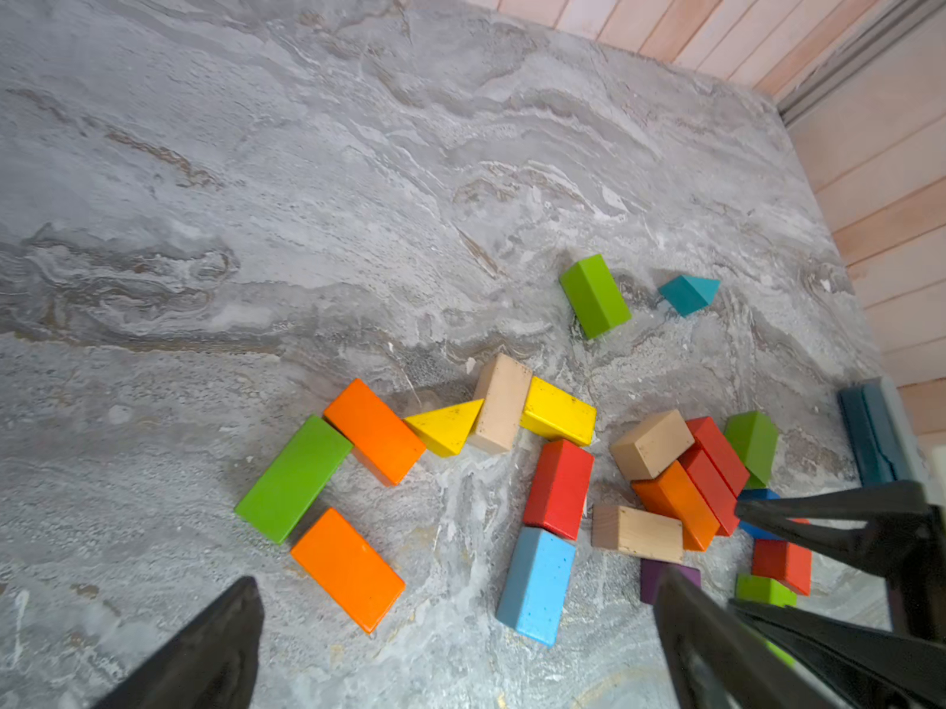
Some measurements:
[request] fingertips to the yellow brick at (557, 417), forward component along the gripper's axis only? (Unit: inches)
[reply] 7 in
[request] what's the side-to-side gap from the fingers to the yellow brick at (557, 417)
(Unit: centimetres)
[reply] right 7 cm
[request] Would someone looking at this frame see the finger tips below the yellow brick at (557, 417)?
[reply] yes
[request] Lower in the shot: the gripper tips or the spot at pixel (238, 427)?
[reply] the gripper tips
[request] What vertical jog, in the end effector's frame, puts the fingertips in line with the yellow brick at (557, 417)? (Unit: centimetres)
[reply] down 7 cm
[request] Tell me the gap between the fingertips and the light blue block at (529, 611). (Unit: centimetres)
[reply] 17 cm
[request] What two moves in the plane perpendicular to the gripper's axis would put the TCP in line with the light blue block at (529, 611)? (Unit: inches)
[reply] right 2 in and down 6 in
